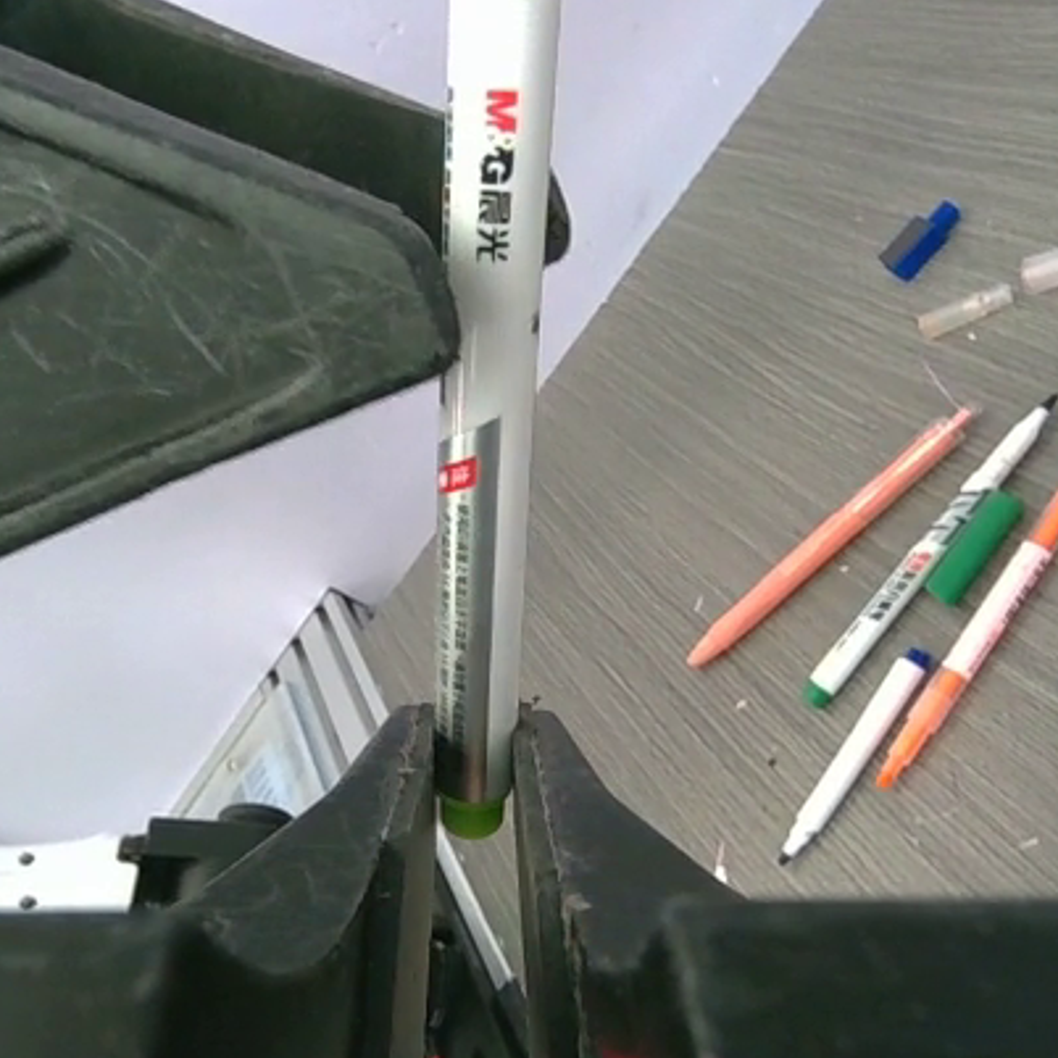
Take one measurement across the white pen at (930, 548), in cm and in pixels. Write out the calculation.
Real size: about 13.4 cm
Opposite edges: (809, 702), (1053, 395)
Size in pixels = sqrt((1053 - 809)^2 + (702 - 395)^2) = 392 px
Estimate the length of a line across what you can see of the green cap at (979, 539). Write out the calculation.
Real size: about 4.2 cm
Opposite edges: (938, 596), (1013, 494)
Size in pixels = sqrt((1013 - 938)^2 + (596 - 494)^2) = 127 px
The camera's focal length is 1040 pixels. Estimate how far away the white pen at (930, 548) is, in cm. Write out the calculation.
Distance from the camera = focal length * real size / size in pixels = 1040 * 13.4 / 392 = 35.6 cm
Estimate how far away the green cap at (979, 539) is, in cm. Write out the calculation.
Distance from the camera = focal length * real size / size in pixels = 1040 * 4.2 / 127 = 34.4 cm
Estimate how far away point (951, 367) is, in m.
0.395
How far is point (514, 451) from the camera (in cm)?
11.1
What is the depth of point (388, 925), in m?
0.082
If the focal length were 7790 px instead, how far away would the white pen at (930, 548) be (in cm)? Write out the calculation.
Distance from the camera = focal length * real size / size in pixels = 7790 * 13.4 / 392 = 266.3 cm
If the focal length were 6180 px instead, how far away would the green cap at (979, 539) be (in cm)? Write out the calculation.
Distance from the camera = focal length * real size / size in pixels = 6180 * 4.2 / 127 = 204.4 cm
